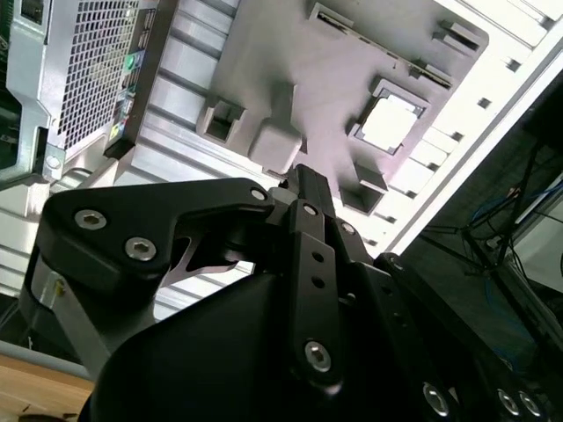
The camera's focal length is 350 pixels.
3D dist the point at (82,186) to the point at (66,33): 5.2 inches
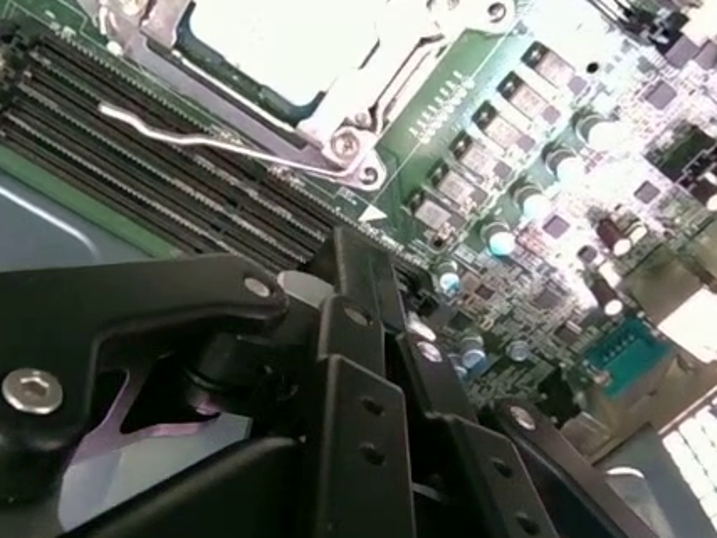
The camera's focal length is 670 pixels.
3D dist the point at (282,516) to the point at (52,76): 6.2 inches
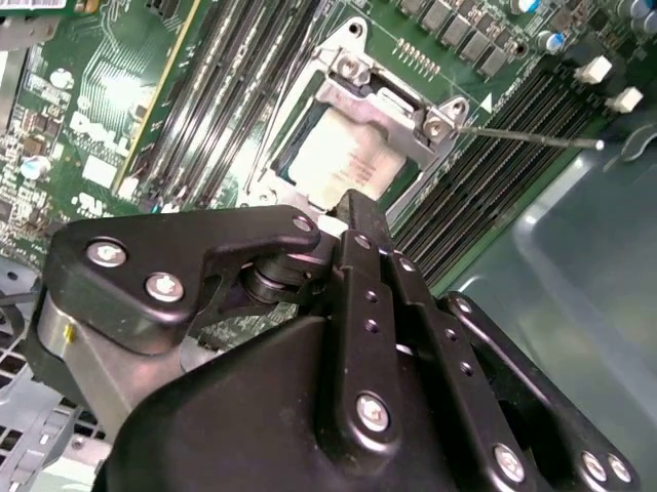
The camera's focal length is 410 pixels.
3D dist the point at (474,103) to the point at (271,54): 3.6 inches
